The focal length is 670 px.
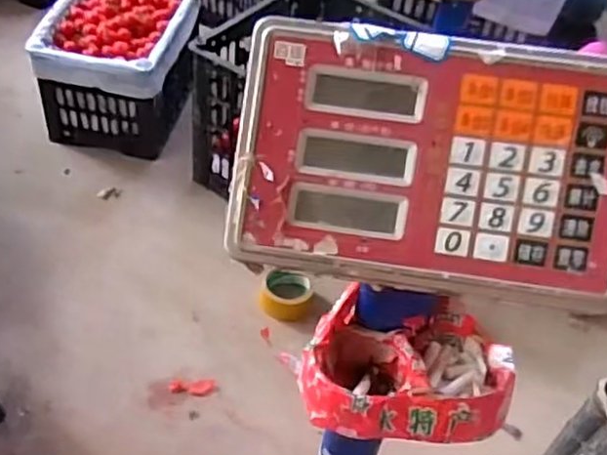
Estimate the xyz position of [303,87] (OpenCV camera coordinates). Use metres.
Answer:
(-0.002, -0.081, 0.419)

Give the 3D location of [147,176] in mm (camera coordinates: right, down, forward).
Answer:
(-291, -90, 1255)

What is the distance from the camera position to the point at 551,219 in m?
0.412

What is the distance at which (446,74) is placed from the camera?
0.417m

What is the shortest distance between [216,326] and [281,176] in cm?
68.2

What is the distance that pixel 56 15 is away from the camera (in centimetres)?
127.7

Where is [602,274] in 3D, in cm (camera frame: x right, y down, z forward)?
(17.4, 3.0, 40.8)

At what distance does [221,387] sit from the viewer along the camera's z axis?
979 millimetres

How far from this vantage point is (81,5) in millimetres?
1306

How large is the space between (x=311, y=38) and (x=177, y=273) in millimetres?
765

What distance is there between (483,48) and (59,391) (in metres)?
0.787

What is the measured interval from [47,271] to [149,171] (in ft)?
0.898

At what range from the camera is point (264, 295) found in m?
1.084

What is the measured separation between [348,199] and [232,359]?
649 mm

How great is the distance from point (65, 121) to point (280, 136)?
3.183 ft

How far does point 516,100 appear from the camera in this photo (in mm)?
417

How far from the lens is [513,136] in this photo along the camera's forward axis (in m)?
0.417

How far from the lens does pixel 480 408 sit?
47.4cm
